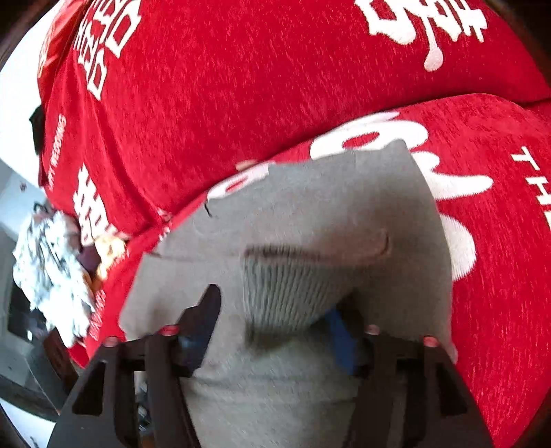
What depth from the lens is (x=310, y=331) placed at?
112 millimetres

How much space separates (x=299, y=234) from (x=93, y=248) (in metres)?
0.78

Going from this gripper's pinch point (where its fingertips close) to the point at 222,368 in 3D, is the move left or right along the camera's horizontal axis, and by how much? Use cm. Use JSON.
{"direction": "left", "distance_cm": 3.9}

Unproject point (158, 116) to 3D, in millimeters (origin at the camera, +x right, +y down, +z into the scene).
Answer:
(-157, -166, 233)

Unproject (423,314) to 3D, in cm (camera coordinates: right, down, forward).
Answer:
(7.5, 3.9, 7.8)

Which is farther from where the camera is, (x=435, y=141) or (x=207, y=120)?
(x=207, y=120)

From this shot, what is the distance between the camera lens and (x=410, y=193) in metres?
0.11

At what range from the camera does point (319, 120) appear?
22.5cm

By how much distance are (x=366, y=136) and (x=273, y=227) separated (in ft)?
0.47

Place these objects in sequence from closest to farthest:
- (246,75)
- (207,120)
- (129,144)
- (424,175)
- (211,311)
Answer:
1. (211,311)
2. (424,175)
3. (246,75)
4. (207,120)
5. (129,144)

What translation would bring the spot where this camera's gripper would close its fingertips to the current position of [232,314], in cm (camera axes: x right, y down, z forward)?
(-3.3, 3.1, 4.1)

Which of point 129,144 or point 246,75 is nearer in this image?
point 246,75

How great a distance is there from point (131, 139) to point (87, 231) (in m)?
0.52

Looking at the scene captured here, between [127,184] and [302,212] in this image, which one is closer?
[302,212]

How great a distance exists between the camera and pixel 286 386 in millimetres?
107

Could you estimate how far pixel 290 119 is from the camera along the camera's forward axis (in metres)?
0.23

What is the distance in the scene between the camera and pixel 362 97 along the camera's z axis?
185 millimetres

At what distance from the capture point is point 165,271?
28.6cm

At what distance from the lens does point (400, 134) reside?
170mm

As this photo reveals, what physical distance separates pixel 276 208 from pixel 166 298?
185 mm

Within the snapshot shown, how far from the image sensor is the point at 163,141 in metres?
0.27

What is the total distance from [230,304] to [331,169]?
15.4 centimetres

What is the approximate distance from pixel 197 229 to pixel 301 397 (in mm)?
257

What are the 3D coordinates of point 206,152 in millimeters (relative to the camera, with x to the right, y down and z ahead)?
(-93, -119, 279)

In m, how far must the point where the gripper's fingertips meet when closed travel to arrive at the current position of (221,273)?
0.09

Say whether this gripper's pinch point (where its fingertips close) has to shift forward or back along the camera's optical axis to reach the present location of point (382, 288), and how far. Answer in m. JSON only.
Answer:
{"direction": "back", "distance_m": 0.029}

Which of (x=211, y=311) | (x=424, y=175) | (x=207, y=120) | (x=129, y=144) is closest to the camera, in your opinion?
(x=211, y=311)
